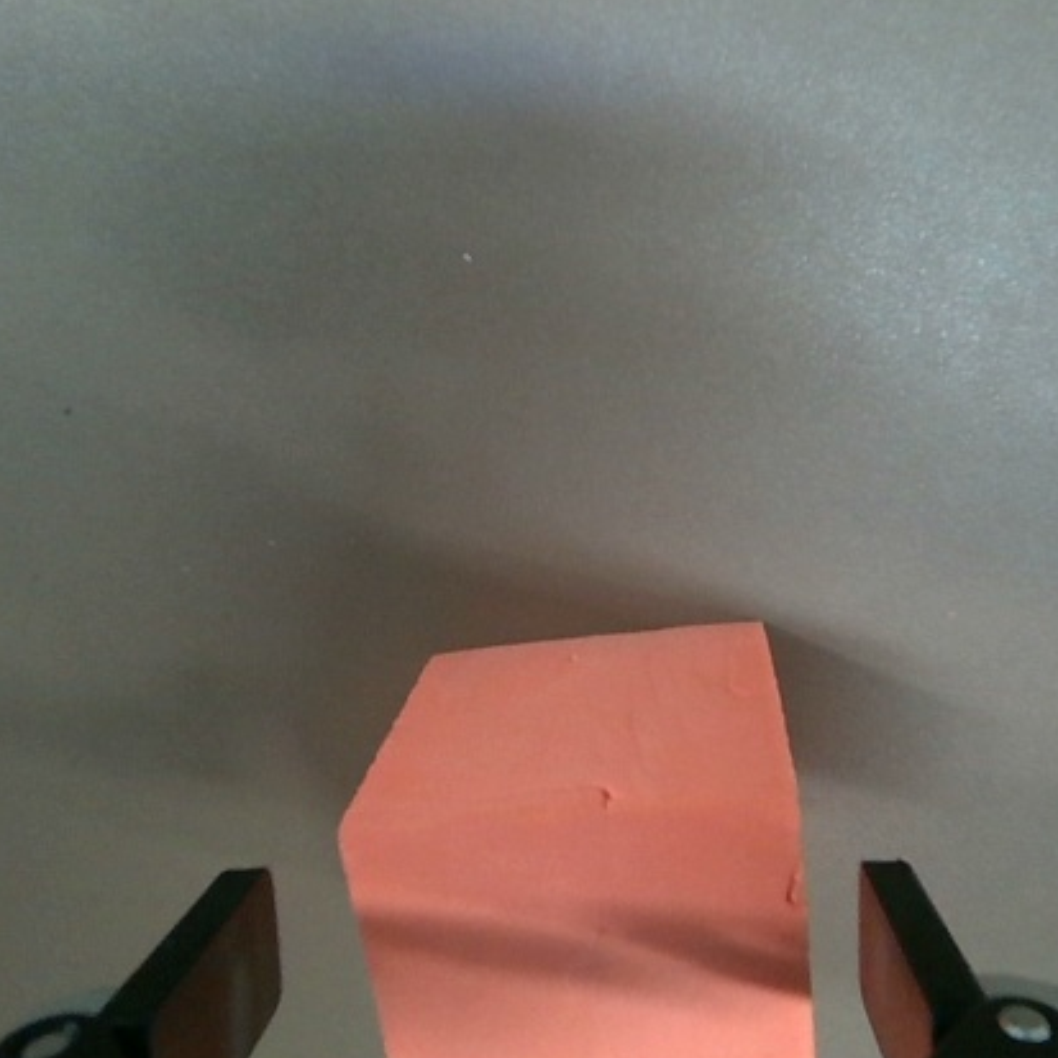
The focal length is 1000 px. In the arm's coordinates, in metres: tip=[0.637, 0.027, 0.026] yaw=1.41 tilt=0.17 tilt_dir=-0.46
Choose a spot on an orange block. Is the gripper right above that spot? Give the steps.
Orange block: at (569, 833)
Spot straight below the gripper: (571, 877)
Gap right in the picture ≈ 0.003 m
Gap up in the picture ≈ 0.027 m
Picture right, in the arm's axes = (cos(yaw), sin(yaw)) = (cos(1.41), sin(1.41)) = (0.160, 0.987)
Picture up, in the arm's axes = (-sin(yaw), cos(yaw)) = (-0.987, 0.160)
Move = gap right × picture right + gap up × picture up = 0.003 × (0.160, 0.987) + 0.027 × (-0.987, 0.160) = (-0.026, 0.007) m
Target = tip + move = (0.637, 0.027) + (-0.026, 0.007) = (0.611, 0.034) m
Distance to move = √((-0.026)² + 0.007²) = 0.027 m
Lined up (within 0.02 m)? 0.027 ≥ 0.02, so no
